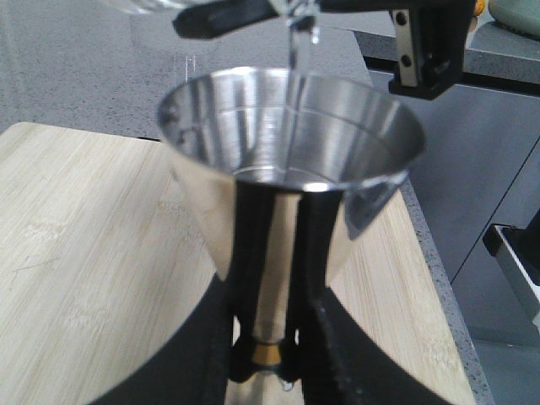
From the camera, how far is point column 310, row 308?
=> About 9 cm
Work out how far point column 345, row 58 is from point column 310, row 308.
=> About 53 cm
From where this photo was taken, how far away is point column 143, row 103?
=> About 38 cm
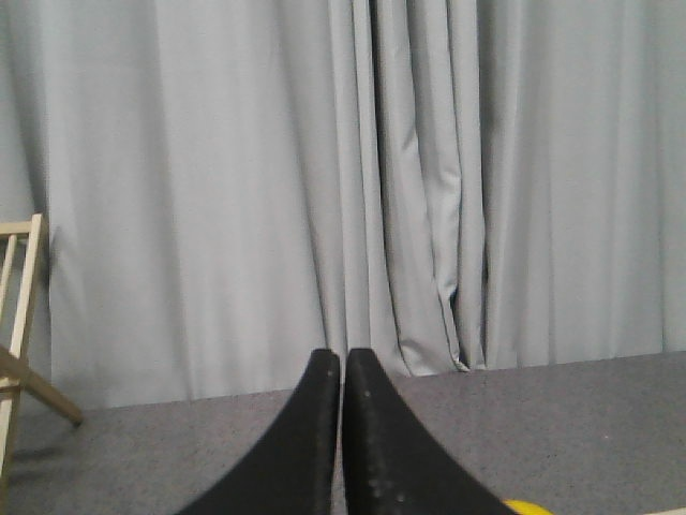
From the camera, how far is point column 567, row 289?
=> About 83 cm
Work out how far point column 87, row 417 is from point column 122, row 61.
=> About 46 cm
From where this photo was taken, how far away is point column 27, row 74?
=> About 64 cm
